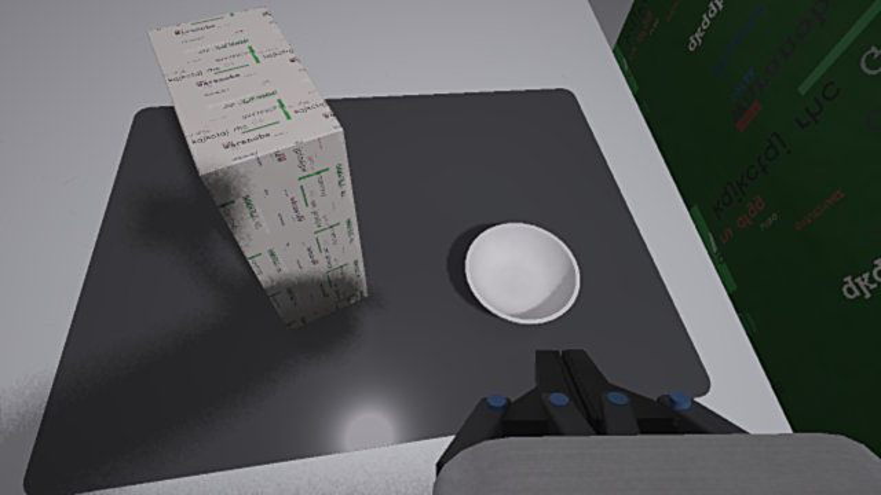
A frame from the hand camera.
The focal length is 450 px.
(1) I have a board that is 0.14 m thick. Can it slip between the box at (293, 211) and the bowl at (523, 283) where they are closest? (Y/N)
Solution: N.
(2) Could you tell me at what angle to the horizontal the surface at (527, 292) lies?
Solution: 0°.
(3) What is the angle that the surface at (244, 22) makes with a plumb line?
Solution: 90°.
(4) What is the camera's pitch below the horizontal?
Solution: 57°.
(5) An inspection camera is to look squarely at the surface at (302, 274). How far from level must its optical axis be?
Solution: 0°.
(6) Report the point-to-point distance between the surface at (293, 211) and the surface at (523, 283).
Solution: 0.22 m.
